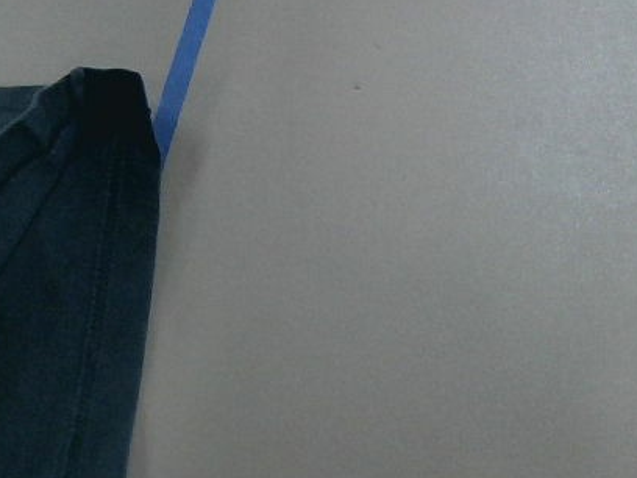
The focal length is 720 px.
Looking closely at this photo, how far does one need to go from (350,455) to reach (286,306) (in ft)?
0.187

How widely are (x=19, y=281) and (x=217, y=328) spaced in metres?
0.075

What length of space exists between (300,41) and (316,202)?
0.073 metres

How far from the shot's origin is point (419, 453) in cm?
25.5

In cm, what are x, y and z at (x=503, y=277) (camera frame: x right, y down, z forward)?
(6.9, 1.4, 27.1)

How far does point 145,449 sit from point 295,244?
90 millimetres

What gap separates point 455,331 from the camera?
10.48 inches

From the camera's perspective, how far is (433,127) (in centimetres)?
28.8

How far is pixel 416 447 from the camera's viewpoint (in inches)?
10.08

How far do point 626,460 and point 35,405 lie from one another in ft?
0.671

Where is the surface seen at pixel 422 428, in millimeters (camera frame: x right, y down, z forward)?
(37, 66, 258)

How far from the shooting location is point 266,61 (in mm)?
300

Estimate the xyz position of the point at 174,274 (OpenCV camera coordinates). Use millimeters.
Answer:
(-55, 13, 277)

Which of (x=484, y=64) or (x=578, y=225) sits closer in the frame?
(x=578, y=225)

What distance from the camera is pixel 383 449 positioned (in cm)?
25.7

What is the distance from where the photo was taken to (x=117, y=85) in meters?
0.283

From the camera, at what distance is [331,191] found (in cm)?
28.3

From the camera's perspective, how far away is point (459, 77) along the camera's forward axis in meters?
0.293

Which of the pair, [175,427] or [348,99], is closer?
[175,427]

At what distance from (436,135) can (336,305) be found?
0.079 meters

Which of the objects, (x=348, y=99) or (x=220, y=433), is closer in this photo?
(x=220, y=433)
